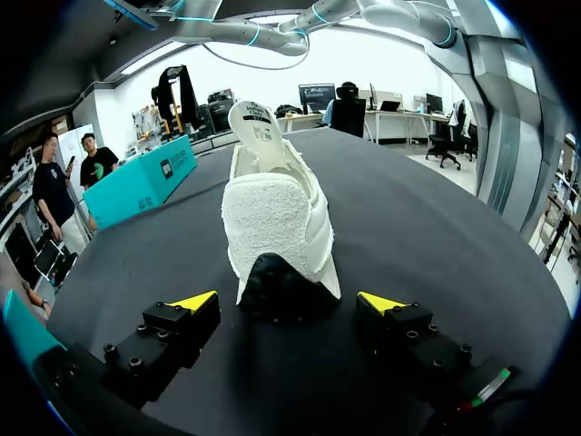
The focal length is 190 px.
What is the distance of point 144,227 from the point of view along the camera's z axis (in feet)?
1.089

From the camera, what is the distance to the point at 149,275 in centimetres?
21.0

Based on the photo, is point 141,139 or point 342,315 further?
point 141,139

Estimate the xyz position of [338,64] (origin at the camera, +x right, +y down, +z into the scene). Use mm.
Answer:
(836, -2702, 2359)

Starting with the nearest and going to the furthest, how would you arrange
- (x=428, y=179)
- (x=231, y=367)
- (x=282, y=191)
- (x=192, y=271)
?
(x=282, y=191), (x=231, y=367), (x=192, y=271), (x=428, y=179)

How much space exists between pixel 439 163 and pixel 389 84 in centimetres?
182.0

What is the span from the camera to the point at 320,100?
2.621m

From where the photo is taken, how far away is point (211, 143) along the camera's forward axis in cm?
280.3

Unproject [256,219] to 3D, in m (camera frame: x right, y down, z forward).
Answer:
(-0.017, -0.002, 0.097)

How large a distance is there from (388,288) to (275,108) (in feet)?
10.519

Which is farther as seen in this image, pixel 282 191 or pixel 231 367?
pixel 231 367

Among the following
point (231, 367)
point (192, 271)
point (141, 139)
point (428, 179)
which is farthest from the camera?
point (141, 139)

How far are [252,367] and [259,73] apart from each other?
10.994 feet

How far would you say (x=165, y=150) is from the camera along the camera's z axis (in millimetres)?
454

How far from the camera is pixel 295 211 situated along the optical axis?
0.098 m

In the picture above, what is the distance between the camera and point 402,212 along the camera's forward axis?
23.7cm

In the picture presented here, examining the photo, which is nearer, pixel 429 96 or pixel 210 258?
pixel 210 258

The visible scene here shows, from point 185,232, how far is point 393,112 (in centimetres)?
336.5

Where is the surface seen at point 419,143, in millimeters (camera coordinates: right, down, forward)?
(2940, -1768, 3314)

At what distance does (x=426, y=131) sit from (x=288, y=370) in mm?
4563

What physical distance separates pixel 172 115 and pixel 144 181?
2.449m

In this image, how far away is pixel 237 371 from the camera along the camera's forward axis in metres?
0.112

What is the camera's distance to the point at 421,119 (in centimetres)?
286.8
